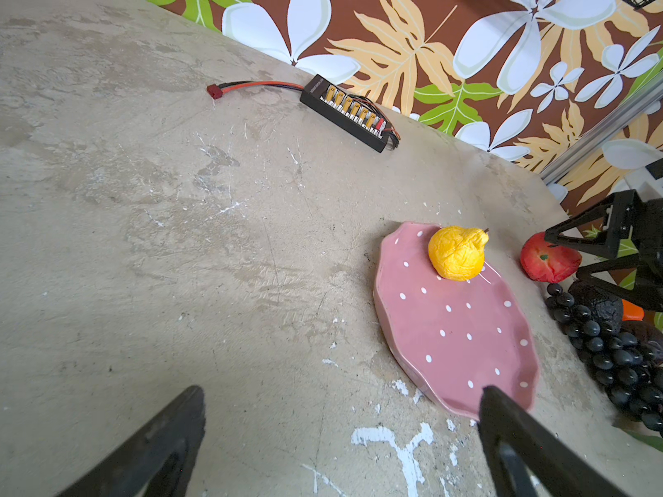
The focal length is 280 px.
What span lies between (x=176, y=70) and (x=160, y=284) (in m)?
0.255

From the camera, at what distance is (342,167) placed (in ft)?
1.172

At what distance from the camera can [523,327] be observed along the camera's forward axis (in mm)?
302

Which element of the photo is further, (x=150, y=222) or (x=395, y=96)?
(x=395, y=96)

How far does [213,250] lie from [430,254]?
21.7 centimetres

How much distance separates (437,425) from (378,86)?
1.723 ft

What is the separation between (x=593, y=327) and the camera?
33.9cm

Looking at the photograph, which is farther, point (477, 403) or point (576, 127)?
point (576, 127)

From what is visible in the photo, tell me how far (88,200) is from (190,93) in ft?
0.549

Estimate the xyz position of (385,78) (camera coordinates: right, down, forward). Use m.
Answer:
(0.102, -0.302, 0.519)

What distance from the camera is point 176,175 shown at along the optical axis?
0.246 metres

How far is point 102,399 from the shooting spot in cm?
15.4

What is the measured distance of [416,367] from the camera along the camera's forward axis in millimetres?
222

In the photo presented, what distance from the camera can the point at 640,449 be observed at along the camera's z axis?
1.026ft

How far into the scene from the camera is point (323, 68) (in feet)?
1.630

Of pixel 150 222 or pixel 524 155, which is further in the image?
pixel 524 155

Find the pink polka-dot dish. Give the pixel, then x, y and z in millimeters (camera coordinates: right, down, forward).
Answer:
[454,344], at (118, 86, 263)

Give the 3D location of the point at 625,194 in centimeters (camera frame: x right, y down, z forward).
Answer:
(30.3, -5.2, 27.4)
